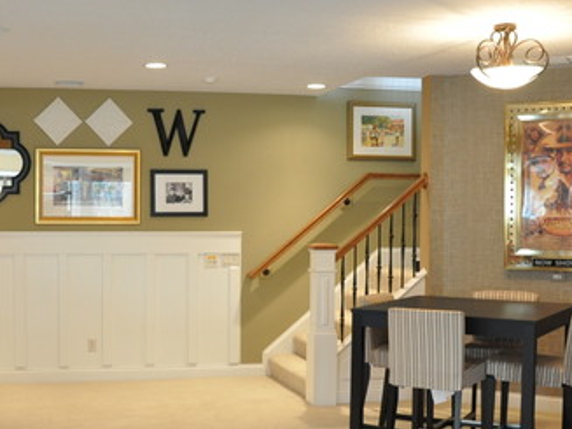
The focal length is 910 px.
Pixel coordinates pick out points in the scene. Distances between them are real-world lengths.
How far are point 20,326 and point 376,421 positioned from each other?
314 cm

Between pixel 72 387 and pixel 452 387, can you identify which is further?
pixel 72 387

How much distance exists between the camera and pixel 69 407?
6.53 meters

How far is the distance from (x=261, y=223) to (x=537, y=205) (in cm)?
241

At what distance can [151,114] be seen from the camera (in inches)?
306

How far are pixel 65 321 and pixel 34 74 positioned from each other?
211cm

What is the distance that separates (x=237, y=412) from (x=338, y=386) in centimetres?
80

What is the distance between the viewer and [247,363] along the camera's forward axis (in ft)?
26.3

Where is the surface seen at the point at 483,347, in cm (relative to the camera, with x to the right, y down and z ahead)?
(120, 82, 571)

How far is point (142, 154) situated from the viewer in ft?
25.5

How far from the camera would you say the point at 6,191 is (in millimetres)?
7465

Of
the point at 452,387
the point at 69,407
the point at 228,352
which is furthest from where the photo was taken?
the point at 228,352

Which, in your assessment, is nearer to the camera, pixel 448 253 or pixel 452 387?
pixel 452 387

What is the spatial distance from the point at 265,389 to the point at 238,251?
4.21 feet

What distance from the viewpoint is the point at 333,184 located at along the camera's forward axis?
8.20 meters

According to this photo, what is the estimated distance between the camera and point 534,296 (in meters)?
6.05

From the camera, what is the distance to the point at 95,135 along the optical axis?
25.1 feet

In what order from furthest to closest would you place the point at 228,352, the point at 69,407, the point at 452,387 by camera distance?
the point at 228,352 > the point at 69,407 > the point at 452,387

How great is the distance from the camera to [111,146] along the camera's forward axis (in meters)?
7.70

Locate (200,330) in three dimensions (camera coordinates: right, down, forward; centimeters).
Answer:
(-75, 101, 789)

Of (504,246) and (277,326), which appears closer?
(504,246)

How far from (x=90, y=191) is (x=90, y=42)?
2.25 meters

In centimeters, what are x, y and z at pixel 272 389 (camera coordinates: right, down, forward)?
(-11, 141, 733)
